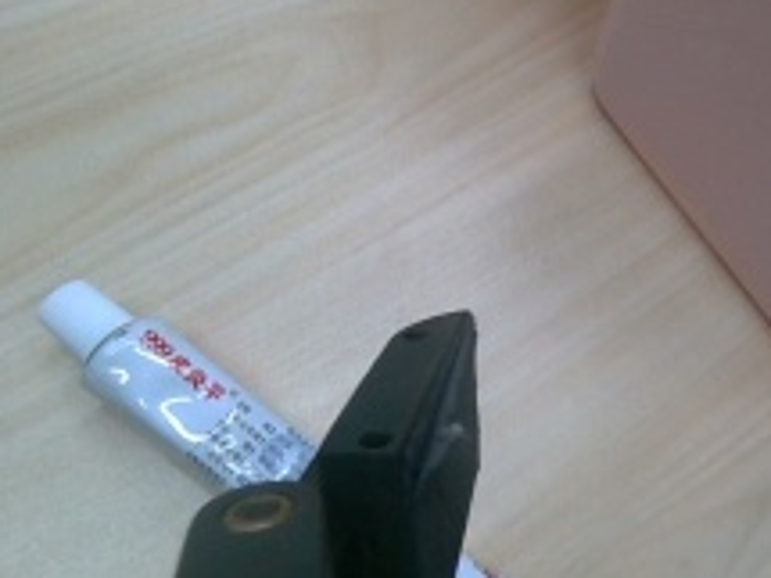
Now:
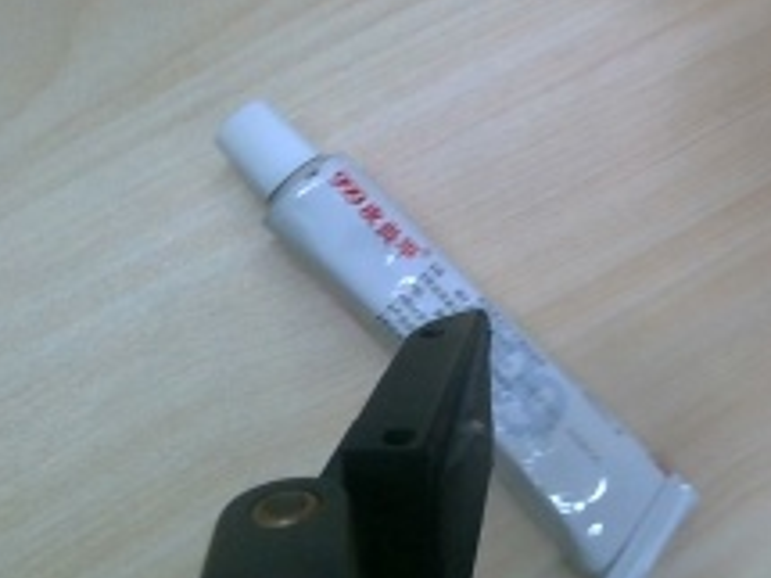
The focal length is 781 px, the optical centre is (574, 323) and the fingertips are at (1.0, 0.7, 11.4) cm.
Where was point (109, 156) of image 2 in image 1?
out of view
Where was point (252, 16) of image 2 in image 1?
[84, 218]
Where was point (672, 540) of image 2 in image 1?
out of view
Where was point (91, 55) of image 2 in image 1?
out of view
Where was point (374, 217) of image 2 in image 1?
[182, 366]
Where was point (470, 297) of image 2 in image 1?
[277, 429]
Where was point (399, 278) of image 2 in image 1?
[208, 418]
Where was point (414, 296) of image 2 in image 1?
[222, 433]
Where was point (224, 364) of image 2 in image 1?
[49, 525]
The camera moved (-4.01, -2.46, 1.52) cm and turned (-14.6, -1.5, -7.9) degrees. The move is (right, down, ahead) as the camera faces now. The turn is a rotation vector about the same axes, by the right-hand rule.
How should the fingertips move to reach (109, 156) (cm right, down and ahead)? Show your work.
Match in image 1: out of view, so can't triangulate
Estimated depth ~ 15.8 cm
Right of the camera = (x - centre x) * depth / focal length = (109 - 574) * 15.8 / 781 = -9.4 cm
Down from the camera = (y - centre y) * depth / focal length = (156 - 323) * 15.8 / 781 = -3.4 cm
From the fingertips = (right, down, depth) - fingertips = (-9.4, -3.4, 15.8) - (1.0, 0.7, 11.4) = (-10.4, -4.1, 4.4) cm
Would closing now pinch that exact spot? no
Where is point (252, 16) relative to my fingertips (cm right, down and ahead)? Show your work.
Match in image 1: (84, 218)
Lens distortion: small
Corrected for the turn = (84, 218) rotated by (14.6, 1.5, 7.9) degrees = (108, -64)
Disparity in x = 108 - 252 = -144 px
Pixels from centre = 108 - 574 = -466 px
Depth = (focal length * move right - pixels from centre * move ahead) / disparity = (781 * (-4.01) - (-466) * 1.52) / (-144) = (-3131.81 - (-708.32)) / (-144) = -2423.49 / (-144) = 16.8 cm
Right of the camera = (x - centre x) * depth / focal length = (252 - 574) * 16.8 / 781 = -6.9 cm
Down from the camera = (y - centre y) * depth / focal length = (16 - 323) * 16.8 / 781 = -6.6 cm
From the fingertips = (right, down, depth) - fingertips = (-6.9, -6.6, 16.8) - (1.0, 0.7, 11.4) = (-7.9, -7.3, 5.4) cm
Would closing now pinch that exact spot? no
